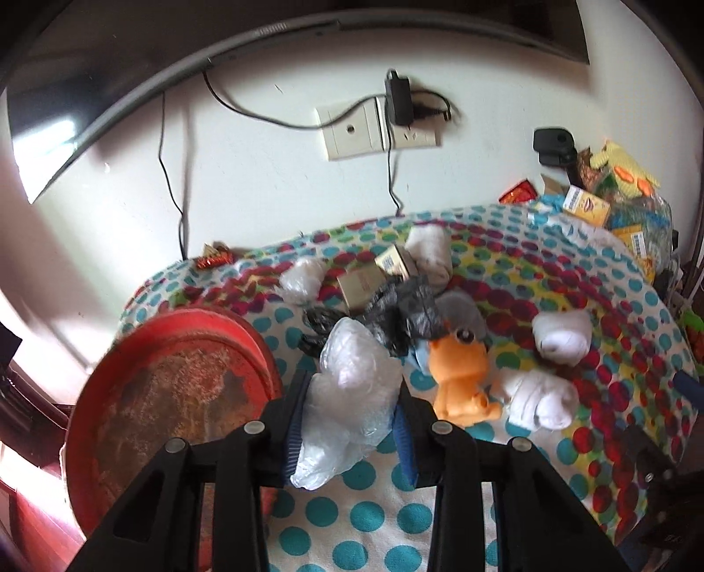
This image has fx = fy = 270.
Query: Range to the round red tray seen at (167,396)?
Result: It's 9.7 inches away.
